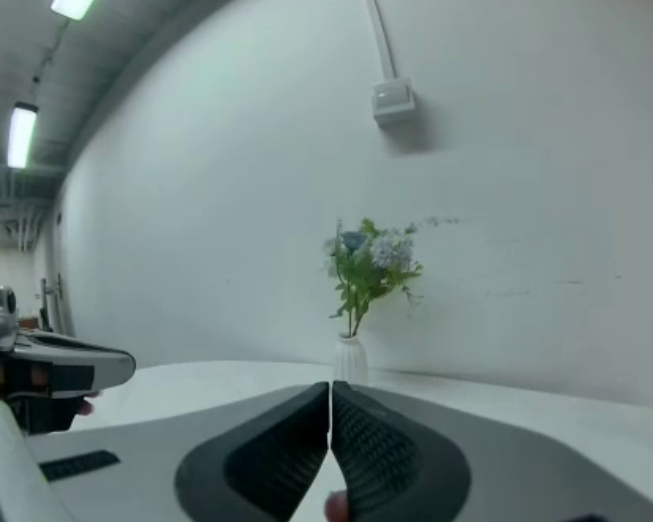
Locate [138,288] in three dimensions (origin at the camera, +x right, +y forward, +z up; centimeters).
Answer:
(-84.8, 91.9, -12.2)

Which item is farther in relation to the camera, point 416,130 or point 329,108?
point 329,108

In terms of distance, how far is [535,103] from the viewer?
31.9 centimetres

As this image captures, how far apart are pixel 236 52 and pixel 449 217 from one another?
2.782 ft

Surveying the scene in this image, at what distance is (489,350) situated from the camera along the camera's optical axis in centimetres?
38.2

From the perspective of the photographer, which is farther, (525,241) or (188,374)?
(188,374)

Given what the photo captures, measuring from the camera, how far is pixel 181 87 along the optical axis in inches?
30.02

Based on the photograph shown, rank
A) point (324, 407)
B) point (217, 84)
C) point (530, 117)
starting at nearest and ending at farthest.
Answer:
point (324, 407) < point (530, 117) < point (217, 84)

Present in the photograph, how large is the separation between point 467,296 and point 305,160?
45.2 cm

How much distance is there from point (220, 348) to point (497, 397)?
2.357ft

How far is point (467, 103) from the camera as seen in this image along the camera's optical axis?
0.379 metres

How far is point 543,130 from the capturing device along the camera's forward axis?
32.0cm

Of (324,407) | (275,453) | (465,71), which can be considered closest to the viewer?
(275,453)

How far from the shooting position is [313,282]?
53.6 centimetres

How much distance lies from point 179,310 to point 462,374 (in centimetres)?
87.6

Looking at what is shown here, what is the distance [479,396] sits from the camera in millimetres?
324

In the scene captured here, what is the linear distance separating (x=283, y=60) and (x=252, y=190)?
38.5 centimetres

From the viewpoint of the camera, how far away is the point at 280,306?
1.898 feet

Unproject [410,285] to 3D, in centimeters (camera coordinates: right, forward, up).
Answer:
(16.3, 44.6, -4.8)

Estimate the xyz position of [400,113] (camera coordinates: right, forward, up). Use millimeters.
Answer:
(142, 407, 287)

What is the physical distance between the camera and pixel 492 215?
0.377 m

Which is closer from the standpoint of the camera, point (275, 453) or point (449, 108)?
point (275, 453)

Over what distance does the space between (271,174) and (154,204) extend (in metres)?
0.605
